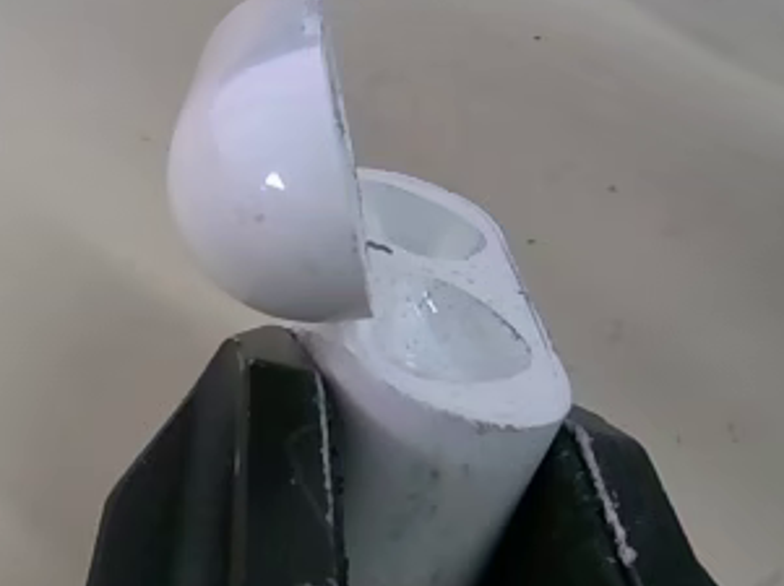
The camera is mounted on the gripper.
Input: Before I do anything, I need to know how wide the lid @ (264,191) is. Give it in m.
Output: 0.012 m.
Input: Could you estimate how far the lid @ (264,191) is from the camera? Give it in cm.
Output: 6.5 cm.
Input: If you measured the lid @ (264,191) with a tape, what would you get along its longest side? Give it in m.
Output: 0.024 m.
